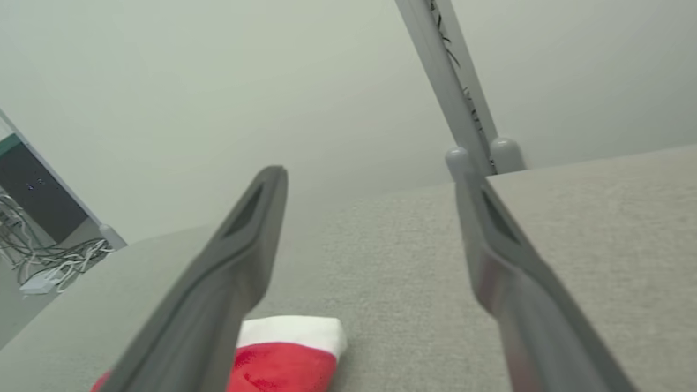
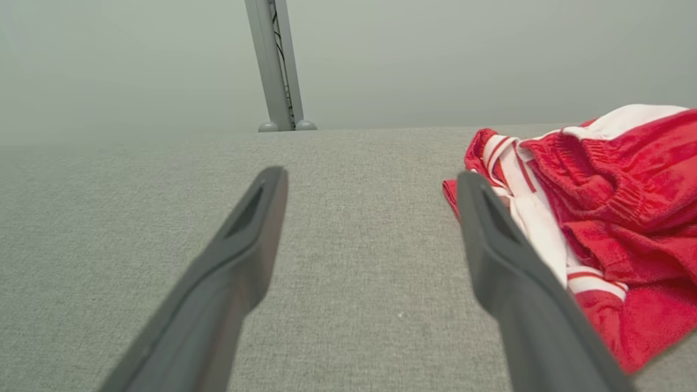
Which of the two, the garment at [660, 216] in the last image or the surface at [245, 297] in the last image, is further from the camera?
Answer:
The garment at [660, 216] in the last image
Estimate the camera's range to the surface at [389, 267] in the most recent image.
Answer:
28.9 cm
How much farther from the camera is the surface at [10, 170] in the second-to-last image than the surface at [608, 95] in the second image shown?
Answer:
121.6 cm
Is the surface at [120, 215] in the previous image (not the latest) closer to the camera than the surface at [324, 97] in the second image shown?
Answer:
No
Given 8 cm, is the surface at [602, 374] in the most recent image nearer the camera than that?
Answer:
Yes
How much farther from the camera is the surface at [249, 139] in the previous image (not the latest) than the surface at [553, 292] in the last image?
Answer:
72.5 cm
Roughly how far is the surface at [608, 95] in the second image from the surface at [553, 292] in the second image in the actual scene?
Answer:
74.6 cm
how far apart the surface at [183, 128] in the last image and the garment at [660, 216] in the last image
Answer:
77.8 cm
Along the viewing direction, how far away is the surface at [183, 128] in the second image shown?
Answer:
82.2 cm
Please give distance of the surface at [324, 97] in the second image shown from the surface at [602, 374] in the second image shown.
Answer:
72.8 cm
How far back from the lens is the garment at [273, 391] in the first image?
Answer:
21.3 cm
